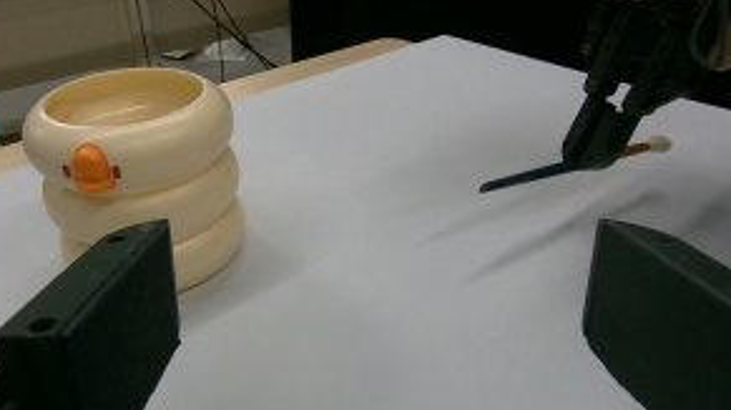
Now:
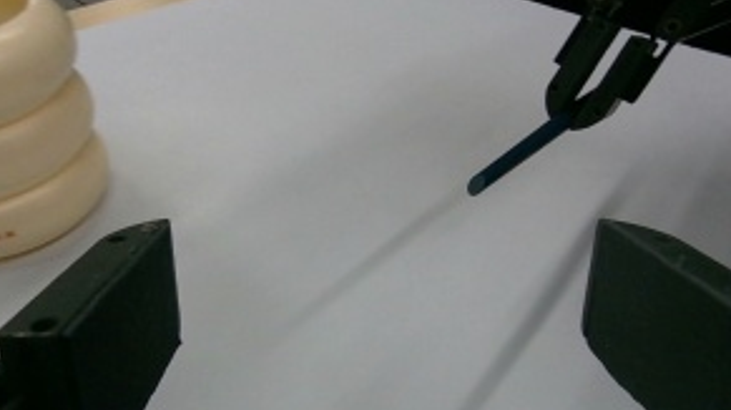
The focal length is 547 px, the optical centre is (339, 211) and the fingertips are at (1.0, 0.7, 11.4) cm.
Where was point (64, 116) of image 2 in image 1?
[219, 179]
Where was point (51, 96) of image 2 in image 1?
[212, 163]
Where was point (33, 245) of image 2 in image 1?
[187, 285]
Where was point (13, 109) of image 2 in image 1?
[188, 172]
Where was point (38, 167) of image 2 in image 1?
[198, 220]
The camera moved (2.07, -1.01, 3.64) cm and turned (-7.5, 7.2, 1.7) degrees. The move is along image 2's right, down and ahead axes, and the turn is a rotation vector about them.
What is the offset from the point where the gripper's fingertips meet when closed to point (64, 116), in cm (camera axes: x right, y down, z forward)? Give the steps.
Match in image 1: (219, 179)
Lens distortion: small
Corrected for the turn = (219, 179) rotated by (7.5, -7.2, -1.7) degrees = (140, 108)
Disparity in x = 140 - 64 = 76 px
Pixels from centre = 140 - 339 = -199 px
Depth = (focal length * move right - pixels from centre * move ahead) / disparity = (547 * 2.07 - (-199) * 3.64) / 76 = (1132.29 - (-724.36)) / 76 = 1856.65 / 76 = 24.4 cm
Right of the camera = (x - centre x) * depth / focal length = (64 - 339) * 24.4 / 547 = -12.3 cm
Down from the camera = (y - centre y) * depth / focal length = (116 - 211) * 24.4 / 547 = -4.2 cm
From the fingertips = (right, down, depth) - fingertips = (-12.3, -4.2, 24.4) - (1.0, 0.7, 11.4) = (-13.3, -4.9, 13.0) cm
Between the fingers? no
